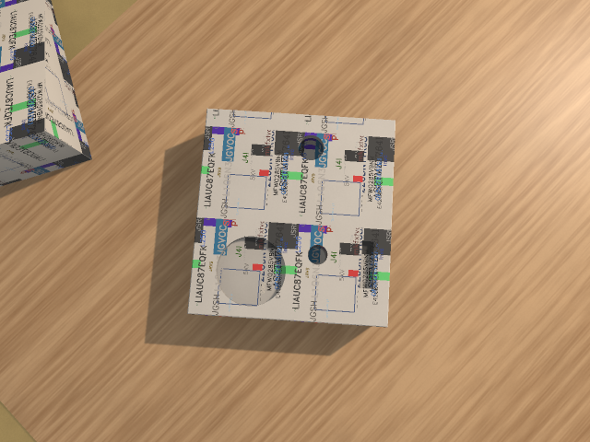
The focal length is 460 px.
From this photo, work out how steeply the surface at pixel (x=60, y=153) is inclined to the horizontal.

Approximately 90°

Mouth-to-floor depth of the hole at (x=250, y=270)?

Approximately 4 millimeters

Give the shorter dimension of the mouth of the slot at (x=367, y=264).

Approximately 7 millimeters

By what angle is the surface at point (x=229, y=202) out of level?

Approximately 0°

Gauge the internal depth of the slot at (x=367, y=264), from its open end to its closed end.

Approximately 4 millimeters

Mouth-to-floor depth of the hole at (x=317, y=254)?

Approximately 19 millimeters

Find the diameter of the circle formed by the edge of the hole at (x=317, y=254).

Approximately 10 millimeters

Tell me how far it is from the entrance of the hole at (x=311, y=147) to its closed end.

Approximately 17 millimeters

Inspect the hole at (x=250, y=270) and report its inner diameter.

Approximately 37 millimeters

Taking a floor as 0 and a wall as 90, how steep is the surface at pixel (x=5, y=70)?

Approximately 23°

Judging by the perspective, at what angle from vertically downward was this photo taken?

Approximately 8°

